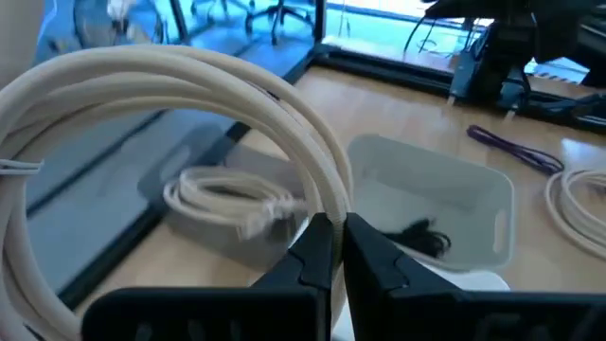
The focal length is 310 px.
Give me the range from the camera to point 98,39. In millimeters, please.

~2150 millimeters.

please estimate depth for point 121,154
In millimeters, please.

~496 millimeters.

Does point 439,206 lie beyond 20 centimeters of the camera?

Yes.

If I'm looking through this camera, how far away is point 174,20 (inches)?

~108.9 inches.

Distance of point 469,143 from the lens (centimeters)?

~52.3 centimeters.

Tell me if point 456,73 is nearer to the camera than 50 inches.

Yes.

